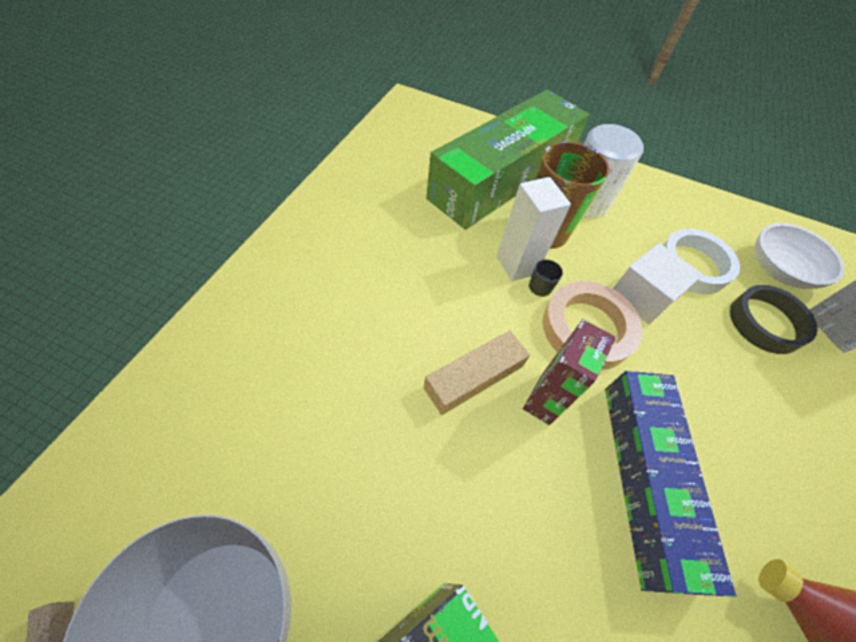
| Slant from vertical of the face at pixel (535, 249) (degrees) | 0 |
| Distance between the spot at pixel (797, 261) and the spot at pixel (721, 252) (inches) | 4.9 |
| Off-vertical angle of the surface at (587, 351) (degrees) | 90 |
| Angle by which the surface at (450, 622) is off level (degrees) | 0 |
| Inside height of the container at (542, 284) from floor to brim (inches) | 1.2 |
